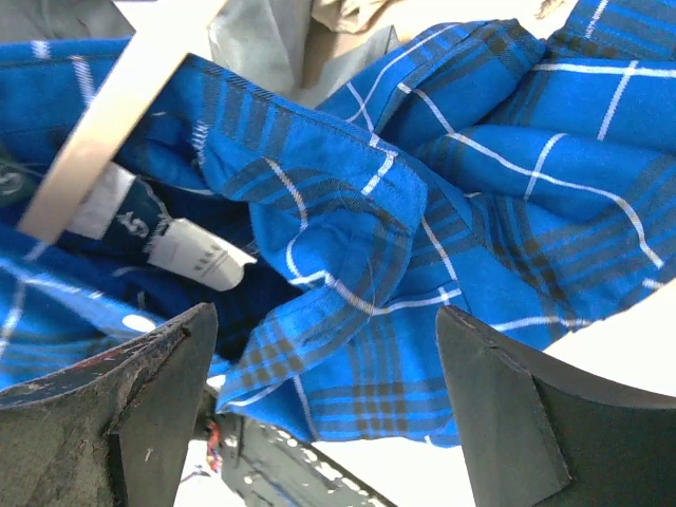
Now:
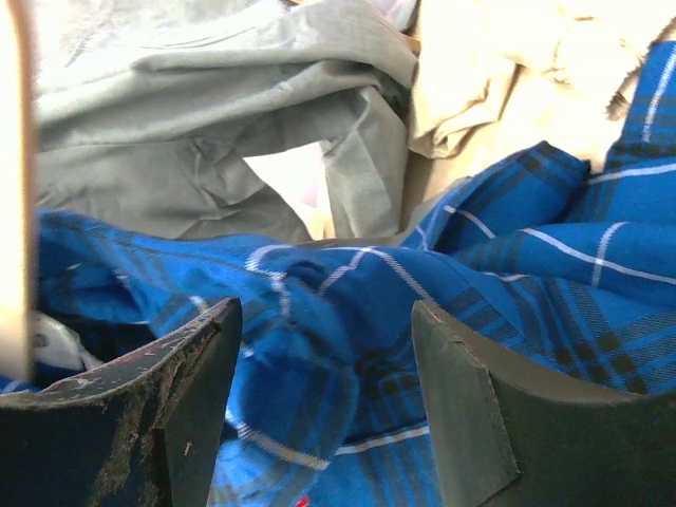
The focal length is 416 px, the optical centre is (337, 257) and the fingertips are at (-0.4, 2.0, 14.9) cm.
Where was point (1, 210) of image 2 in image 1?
out of view
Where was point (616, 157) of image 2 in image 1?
[553, 48]
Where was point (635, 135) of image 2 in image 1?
[578, 29]
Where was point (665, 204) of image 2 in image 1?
[593, 105]
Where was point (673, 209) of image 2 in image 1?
[599, 114]
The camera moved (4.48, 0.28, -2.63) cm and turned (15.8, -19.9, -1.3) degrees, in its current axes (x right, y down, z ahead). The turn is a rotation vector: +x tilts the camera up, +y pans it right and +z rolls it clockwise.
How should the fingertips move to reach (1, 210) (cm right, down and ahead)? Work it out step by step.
Same point in image 1: out of view, so can't triangulate
Depth by eye ≈ 13.1 cm
Right of the camera ≈ -10.8 cm
Down from the camera ≈ -1.5 cm
Offset = (right, down, depth) − fingertips = (-10.8, -1.5, 13.1) − (-0.4, 2.0, 14.9) = (-10.4, -3.5, -1.8) cm
Is that point where the fingertips would close? no
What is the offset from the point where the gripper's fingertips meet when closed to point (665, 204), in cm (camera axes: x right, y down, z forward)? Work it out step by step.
Same point in image 1: (593, 105)
Lens distortion: small
With the camera's turn undone = (593, 105) rotated by (-15.8, 19.9, 1.3) degrees = (830, 206)
Disparity in x = 830 − 665 = 165 px
Pixels from centre = 830 − 337 = 493 px
Depth = (focal length × move right − pixels from centre × move ahead) / disparity = (416 × 4.48 − 493 × (-2.63)) / 165 = (1863.68 − (-1296.59)) / 165 = 3160.27 / 165 = 19.2 cm
Right of the camera ≈ 15.4 cm
Down from the camera ≈ -2.5 cm
Offset = (right, down, depth) − fingertips = (15.4, -2.5, 19.2) − (-0.4, 2.0, 14.9) = (15.8, -4.5, 4.3) cm
Is that point where the fingertips would close? no
